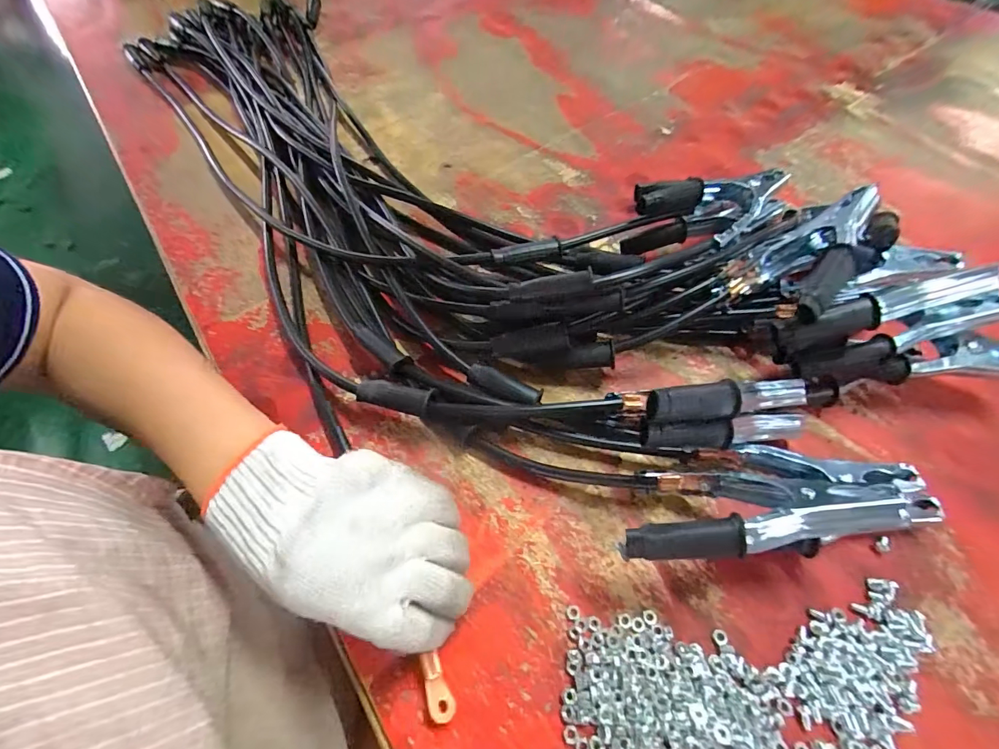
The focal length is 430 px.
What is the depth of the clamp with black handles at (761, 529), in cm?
26.3
